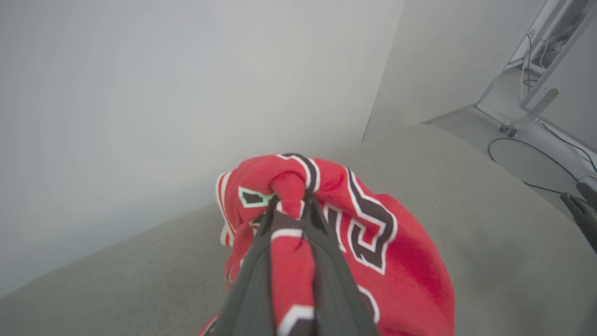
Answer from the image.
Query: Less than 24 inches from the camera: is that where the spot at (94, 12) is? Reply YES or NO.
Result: YES
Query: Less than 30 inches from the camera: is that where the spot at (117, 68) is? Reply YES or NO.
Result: YES
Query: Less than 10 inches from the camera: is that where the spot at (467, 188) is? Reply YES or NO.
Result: NO
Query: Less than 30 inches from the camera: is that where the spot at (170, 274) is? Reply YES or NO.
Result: YES
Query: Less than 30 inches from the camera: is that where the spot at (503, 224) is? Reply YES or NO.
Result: YES
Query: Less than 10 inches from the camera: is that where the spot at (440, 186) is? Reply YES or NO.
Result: NO
